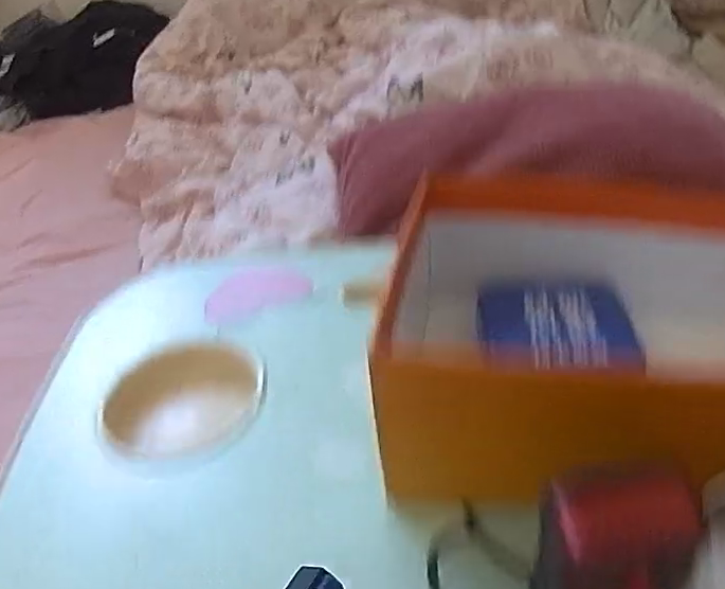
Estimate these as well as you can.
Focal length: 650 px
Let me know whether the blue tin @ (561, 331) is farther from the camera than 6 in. yes
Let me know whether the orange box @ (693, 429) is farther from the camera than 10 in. no
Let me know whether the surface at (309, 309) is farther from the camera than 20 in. no
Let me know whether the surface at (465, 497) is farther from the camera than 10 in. no
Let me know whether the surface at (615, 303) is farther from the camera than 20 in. no
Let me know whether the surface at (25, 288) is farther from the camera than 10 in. yes
